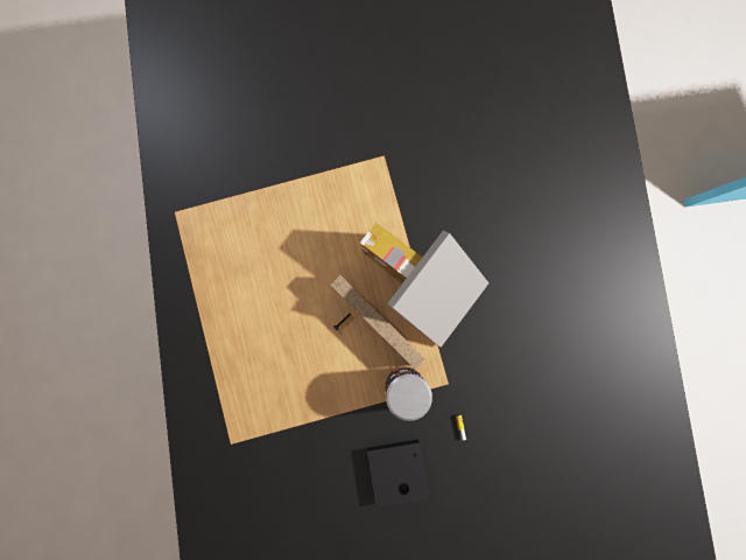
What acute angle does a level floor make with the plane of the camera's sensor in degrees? 4
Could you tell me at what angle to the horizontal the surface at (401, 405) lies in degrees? 0
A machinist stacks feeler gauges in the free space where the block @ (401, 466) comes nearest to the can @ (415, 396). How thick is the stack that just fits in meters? 0.06
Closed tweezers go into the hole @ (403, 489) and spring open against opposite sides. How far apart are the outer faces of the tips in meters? 0.02
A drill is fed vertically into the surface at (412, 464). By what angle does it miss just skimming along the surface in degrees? 90
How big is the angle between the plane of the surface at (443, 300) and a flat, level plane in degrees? 47
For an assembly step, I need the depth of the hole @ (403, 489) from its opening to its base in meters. 0.02
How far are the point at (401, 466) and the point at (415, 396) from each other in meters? 0.16
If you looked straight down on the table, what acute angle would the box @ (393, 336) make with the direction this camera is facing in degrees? 41
